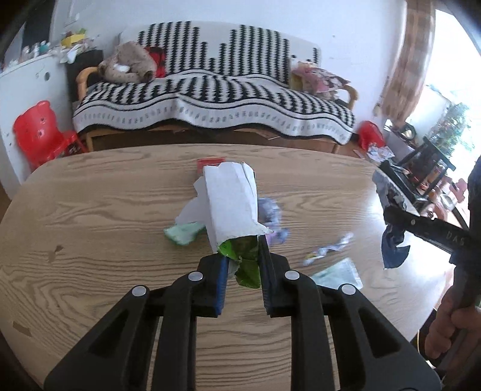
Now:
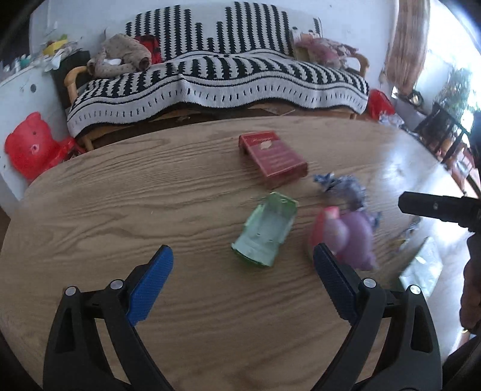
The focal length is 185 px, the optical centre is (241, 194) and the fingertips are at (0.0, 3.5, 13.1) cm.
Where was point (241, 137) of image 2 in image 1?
[198, 162]
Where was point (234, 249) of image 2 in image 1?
[165, 233]
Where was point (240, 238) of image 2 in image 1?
[173, 226]
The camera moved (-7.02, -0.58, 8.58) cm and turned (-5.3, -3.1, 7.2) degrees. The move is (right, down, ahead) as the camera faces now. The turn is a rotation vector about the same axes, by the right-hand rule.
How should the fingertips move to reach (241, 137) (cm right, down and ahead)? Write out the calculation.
Match in image 1: (198, 162)
Lens distortion: too large to triangulate
Depth by eye ≈ 24.4 cm
Right of the camera ≈ 0.1 cm
Down from the camera ≈ -7.9 cm
From the fingertips = (right, down, depth) − fingertips = (0.1, -7.9, 24.4) − (0.0, 3.5, 13.1) = (0.1, -11.4, 11.3) cm
Between the fingers? no
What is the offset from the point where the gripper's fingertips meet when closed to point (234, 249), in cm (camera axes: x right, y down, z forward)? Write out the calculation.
Match in image 1: (165, 233)
Lens distortion: too large to triangulate
Depth by eye ≈ 13.9 cm
Right of the camera = (x − centre x) × depth / focal length = (234 − 241) × 13.9 / 185 = -0.5 cm
Down from the camera = (y − centre y) × depth / focal length = (249 − 194) × 13.9 / 185 = 4.1 cm
From the fingertips = (right, down, depth) − fingertips = (-0.5, 4.1, 13.9) − (0.0, 3.5, 13.1) = (-0.5, 0.6, 0.8) cm
Between the fingers? maybe
